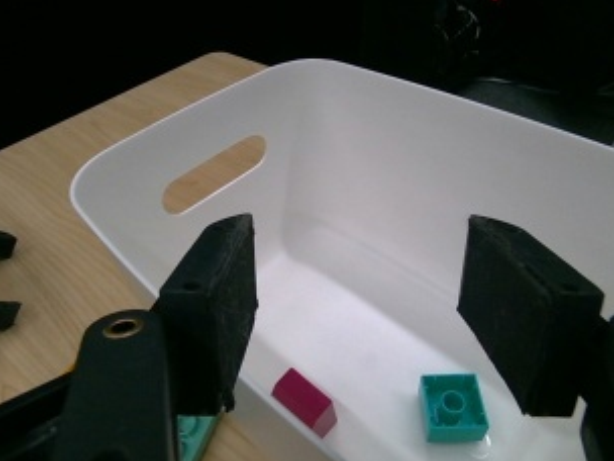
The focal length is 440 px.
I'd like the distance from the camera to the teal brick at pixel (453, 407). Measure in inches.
9.7 inches
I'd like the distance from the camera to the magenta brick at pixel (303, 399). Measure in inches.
9.3 inches
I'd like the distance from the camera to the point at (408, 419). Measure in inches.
10.2 inches
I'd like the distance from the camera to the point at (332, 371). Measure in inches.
11.3 inches
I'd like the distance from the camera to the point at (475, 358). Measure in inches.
11.0 inches
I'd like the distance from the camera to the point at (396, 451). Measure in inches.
9.7 inches
